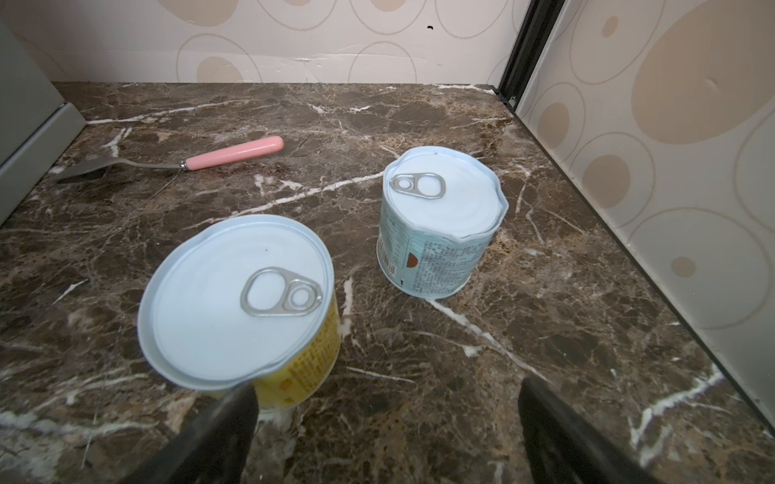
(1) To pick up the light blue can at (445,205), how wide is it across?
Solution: It measures about 65 millimeters.
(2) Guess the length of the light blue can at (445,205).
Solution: That's around 94 millimeters.
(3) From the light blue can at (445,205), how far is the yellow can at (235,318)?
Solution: Roughly 115 millimeters in a straight line.
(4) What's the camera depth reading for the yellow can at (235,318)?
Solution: The depth is 109 millimeters.
